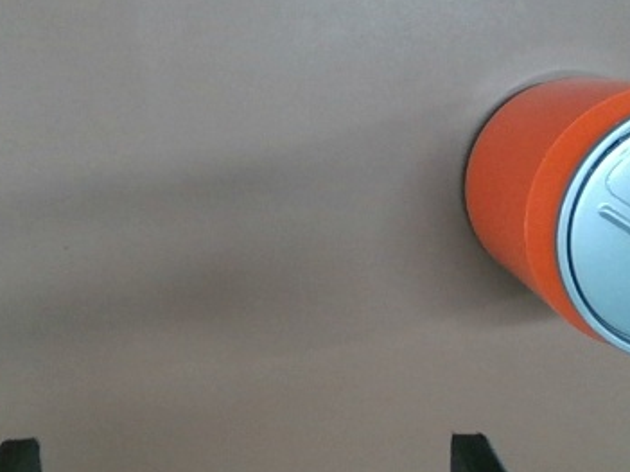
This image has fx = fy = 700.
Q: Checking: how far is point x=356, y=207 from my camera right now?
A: roughly 0.628 metres
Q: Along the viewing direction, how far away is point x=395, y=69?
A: roughly 0.598 metres
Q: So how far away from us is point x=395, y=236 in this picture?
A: roughly 0.636 metres
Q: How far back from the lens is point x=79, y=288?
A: roughly 0.643 metres
